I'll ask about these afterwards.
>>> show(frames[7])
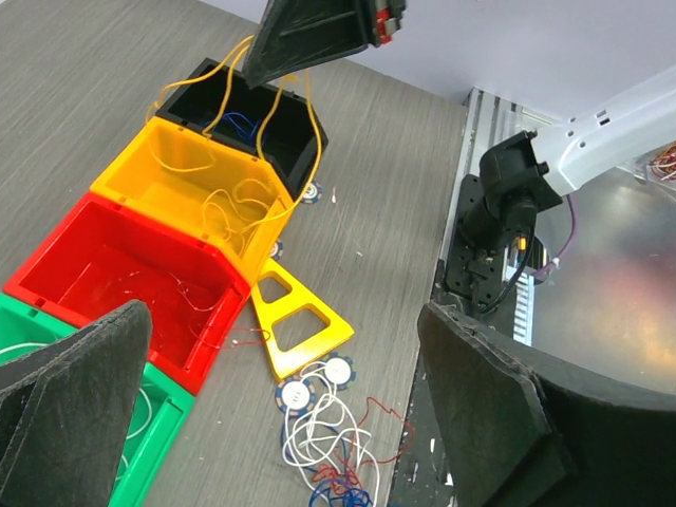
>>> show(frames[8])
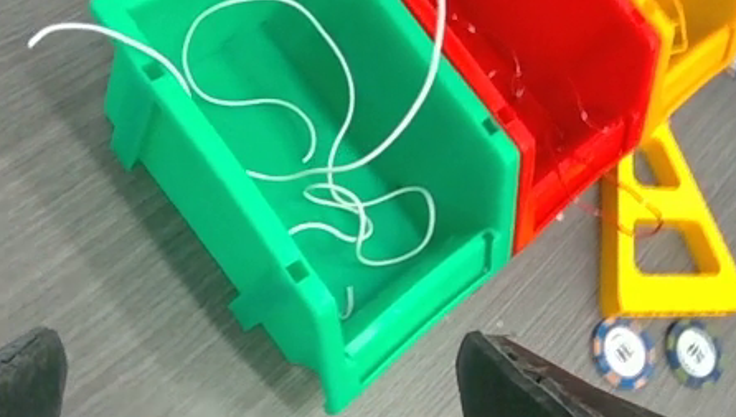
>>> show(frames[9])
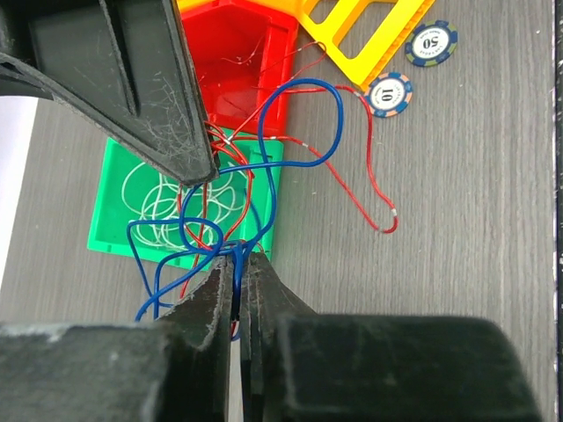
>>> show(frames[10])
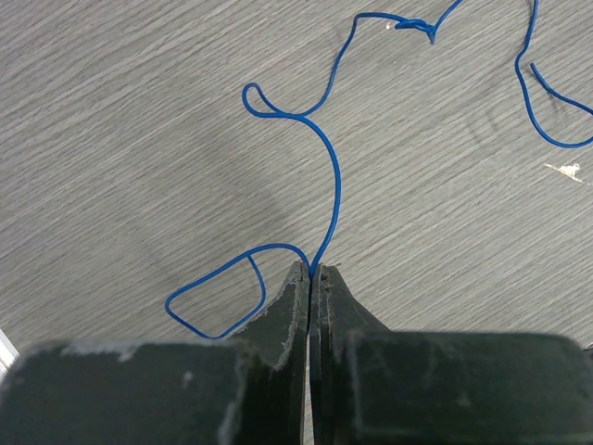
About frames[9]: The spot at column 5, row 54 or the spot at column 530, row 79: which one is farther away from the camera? the spot at column 530, row 79
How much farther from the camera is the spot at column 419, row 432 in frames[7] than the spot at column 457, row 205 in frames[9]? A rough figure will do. 17 centimeters
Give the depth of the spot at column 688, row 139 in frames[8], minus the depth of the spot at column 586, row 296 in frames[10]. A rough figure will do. 27 centimeters
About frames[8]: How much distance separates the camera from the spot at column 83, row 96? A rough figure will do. 32 centimeters
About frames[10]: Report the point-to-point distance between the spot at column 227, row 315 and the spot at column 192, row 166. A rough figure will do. 9 centimeters
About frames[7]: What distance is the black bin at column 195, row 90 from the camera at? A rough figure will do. 54 centimeters
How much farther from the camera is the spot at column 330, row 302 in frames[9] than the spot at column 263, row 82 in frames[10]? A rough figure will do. 11 centimeters
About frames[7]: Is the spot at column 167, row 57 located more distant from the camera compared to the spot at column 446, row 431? yes
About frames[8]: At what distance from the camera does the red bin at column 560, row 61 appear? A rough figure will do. 41 centimeters
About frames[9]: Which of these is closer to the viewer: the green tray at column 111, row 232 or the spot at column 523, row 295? the spot at column 523, row 295
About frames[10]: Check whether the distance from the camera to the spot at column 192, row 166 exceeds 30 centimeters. no
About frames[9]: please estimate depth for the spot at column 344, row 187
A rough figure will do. 34 centimeters
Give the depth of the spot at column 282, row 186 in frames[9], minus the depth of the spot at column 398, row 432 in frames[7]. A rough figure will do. -10 centimeters
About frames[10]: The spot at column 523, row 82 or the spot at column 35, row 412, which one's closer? the spot at column 35, row 412
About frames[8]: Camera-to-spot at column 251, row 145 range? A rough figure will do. 35 centimeters
